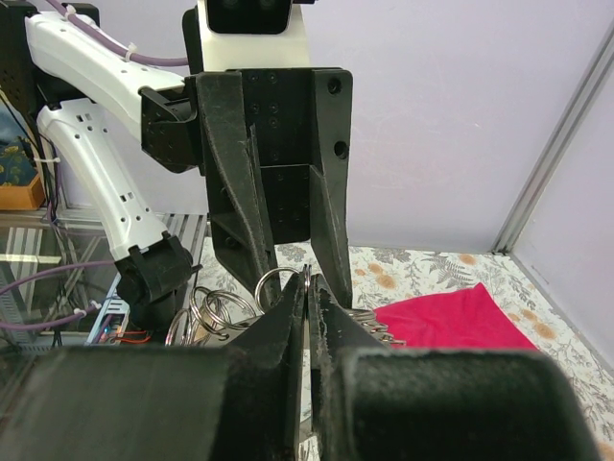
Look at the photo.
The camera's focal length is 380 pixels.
viewer distance to the spot at pixel 324,157 (cm):
19
distance from camera to the spot at pixel 512,335 (cm):
65
depth to the spot at pixel 438,39 (cm):
67
Euclidean the spot at pixel 367,167–the spot at pixel 89,392 (cm):
79
estimated depth of the spot at pixel 279,159 (cm):
21
